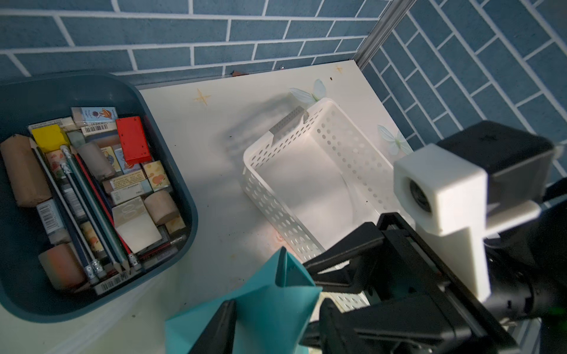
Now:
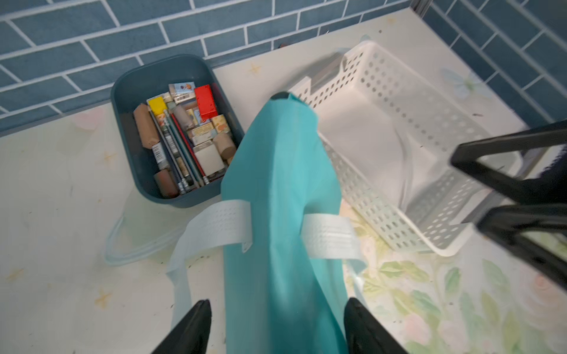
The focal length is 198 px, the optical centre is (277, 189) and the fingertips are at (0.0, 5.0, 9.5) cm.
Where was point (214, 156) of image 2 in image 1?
[147, 227]
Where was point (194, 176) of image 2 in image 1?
[113, 253]
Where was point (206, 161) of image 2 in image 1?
[133, 235]
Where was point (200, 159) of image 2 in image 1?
[125, 232]
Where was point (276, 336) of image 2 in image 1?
out of view
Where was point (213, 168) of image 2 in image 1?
[146, 242]
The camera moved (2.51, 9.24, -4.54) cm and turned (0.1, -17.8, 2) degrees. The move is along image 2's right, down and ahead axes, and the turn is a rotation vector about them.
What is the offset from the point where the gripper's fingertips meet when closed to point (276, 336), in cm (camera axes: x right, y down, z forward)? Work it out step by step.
Same point in image 1: out of view, so can't triangulate
Estimated depth ≈ 7.9 cm
Right of the camera ≈ 0.0 cm
Down from the camera ≈ 5.5 cm
Offset = (right, down, depth) − fingertips = (0.0, 5.5, 7.9) − (0.0, 5.0, 9.5) = (0.0, 0.5, -1.6) cm
Between the fingers? yes
